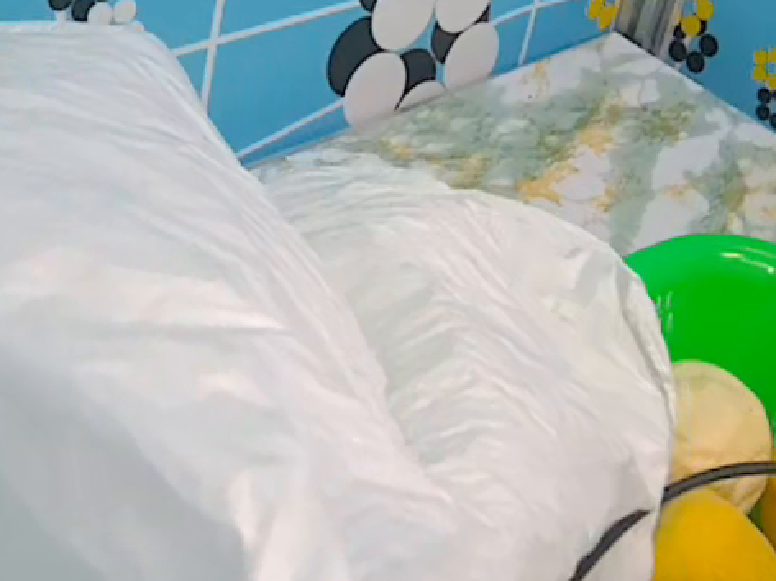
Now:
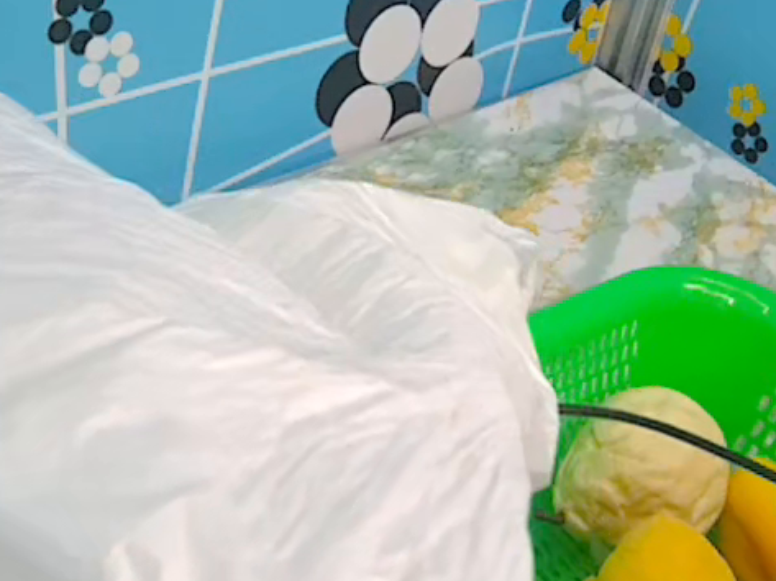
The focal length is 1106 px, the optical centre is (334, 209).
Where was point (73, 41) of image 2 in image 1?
[74, 8]
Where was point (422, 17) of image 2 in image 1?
out of view
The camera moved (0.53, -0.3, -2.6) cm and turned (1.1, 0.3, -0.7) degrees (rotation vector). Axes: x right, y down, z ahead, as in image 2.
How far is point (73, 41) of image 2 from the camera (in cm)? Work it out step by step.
Same point in image 1: (74, 8)
Lens distortion: small, but non-square pixels can throw off triangulation
Depth ≈ 60.2 cm
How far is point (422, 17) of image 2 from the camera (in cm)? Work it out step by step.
Same point in image 1: out of view, so can't triangulate
Depth ≈ 76.7 cm
